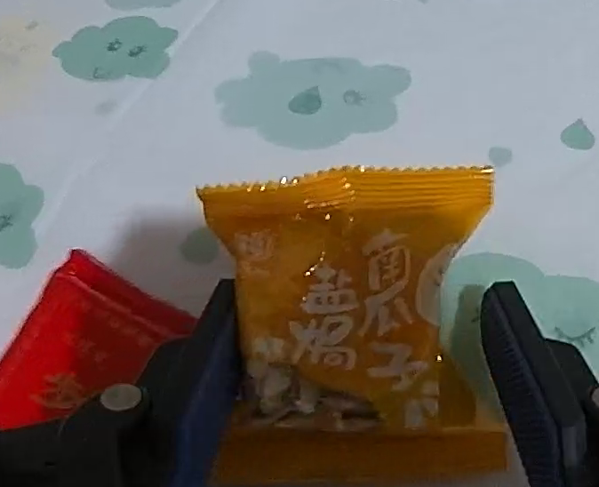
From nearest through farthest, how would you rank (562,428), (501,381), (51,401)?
1. (562,428)
2. (501,381)
3. (51,401)

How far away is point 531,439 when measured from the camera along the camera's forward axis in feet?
0.267

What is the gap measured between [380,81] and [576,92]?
7.0 centimetres

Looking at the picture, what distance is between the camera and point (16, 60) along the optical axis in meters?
0.228

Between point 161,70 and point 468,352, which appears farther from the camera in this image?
point 161,70

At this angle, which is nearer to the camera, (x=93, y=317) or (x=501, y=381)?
(x=501, y=381)

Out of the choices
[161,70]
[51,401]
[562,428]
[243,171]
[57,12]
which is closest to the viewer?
[562,428]

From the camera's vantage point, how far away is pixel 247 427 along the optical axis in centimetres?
11.5

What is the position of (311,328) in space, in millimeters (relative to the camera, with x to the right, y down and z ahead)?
(2, 17, 110)

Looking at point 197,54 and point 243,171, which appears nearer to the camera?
point 243,171

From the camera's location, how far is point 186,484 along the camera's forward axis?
7.8 cm

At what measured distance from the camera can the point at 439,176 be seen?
116mm

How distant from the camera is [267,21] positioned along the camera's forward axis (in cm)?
21.1

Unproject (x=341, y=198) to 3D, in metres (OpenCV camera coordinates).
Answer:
(0.009, -0.010, 0.118)

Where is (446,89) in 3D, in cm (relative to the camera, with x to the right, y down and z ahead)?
(5.0, -5.2, 17.7)

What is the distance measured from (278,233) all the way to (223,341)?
28 mm

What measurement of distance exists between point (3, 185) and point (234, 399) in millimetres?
135

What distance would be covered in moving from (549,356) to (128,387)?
0.234 ft

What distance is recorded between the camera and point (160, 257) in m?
0.158

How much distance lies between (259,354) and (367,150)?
8.3 cm

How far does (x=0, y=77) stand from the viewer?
0.223 metres

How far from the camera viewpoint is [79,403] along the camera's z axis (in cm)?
12.3

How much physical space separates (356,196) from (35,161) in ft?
0.442
